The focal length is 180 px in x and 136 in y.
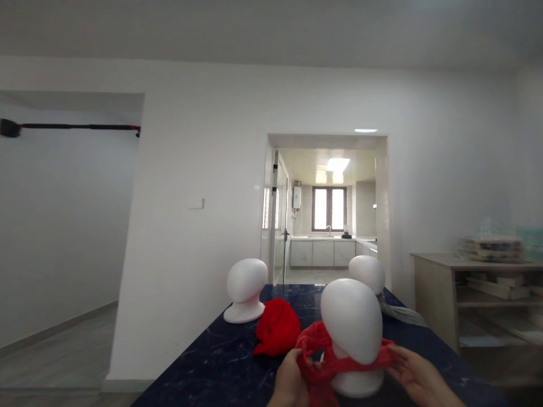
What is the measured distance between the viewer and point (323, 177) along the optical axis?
13.340 feet

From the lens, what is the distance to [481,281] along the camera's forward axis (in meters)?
0.796

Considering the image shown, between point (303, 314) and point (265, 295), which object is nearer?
point (303, 314)

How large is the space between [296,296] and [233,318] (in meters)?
0.338

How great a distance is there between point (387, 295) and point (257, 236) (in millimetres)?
892

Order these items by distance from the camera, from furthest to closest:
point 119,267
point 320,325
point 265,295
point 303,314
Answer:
1. point 119,267
2. point 265,295
3. point 303,314
4. point 320,325

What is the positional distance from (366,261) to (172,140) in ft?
5.105

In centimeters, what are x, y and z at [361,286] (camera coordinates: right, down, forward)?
(25.3, 31.6, 45.4)

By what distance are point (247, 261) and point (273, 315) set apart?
0.298 m

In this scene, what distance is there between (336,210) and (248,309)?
14.033 ft

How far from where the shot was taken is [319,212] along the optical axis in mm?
4687

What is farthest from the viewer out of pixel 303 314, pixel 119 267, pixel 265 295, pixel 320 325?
pixel 119 267

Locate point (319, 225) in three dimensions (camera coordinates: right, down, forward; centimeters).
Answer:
(132.9, 81.8, 480.3)

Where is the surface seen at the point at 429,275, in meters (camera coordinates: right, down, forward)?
(0.907, 0.556, 0.825)

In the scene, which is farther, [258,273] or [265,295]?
[265,295]

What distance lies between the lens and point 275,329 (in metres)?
0.601

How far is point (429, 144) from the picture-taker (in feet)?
4.120

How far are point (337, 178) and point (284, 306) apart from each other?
3.988 metres

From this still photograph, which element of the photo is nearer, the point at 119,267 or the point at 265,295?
the point at 265,295

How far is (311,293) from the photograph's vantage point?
948 millimetres

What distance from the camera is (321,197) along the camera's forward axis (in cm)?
471.4

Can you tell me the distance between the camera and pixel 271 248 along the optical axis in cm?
150.6

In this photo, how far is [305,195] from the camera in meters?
4.521
